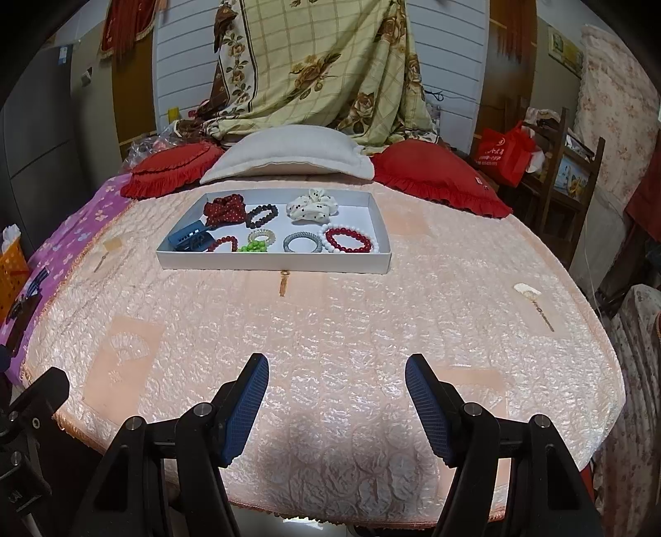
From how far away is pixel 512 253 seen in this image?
41.1cm

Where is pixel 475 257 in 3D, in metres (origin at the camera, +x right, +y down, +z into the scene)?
(0.243, -0.061, 0.382)

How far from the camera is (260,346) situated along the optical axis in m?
0.245

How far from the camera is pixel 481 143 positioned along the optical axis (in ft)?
3.416

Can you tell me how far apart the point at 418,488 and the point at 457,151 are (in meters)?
1.477

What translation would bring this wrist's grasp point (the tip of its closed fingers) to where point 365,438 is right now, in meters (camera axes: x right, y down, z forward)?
(0.026, 0.084, 0.057)

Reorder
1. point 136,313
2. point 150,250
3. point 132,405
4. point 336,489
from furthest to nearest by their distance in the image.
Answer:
point 150,250 > point 136,313 > point 132,405 > point 336,489

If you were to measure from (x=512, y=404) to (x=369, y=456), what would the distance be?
16.2cm

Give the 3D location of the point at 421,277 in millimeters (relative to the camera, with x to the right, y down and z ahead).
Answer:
(123, -22, 337)

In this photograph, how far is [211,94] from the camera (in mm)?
773

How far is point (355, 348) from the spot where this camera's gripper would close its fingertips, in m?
0.125

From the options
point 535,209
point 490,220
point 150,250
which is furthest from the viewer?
point 535,209

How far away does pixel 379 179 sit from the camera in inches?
22.71

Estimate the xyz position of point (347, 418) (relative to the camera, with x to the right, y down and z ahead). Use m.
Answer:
(0.013, 0.107, 0.199)

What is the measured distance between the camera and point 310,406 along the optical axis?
8.11 inches

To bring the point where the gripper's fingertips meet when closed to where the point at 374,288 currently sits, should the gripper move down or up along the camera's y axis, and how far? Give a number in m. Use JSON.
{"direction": "up", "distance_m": 0.043}

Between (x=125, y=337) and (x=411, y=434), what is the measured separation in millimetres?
330

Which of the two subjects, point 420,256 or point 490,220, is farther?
point 490,220

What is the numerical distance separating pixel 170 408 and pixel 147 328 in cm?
11.4

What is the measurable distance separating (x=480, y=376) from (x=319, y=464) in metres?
0.183

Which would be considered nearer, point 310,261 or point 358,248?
point 310,261

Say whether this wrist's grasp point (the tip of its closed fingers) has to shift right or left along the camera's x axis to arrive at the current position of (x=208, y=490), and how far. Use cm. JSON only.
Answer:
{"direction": "left", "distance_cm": 3.0}

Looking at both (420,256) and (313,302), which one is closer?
(313,302)

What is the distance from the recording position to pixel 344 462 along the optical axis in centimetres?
17.1

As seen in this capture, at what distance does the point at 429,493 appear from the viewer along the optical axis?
0.484 feet

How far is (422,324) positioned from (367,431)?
139 millimetres

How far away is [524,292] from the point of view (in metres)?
0.328
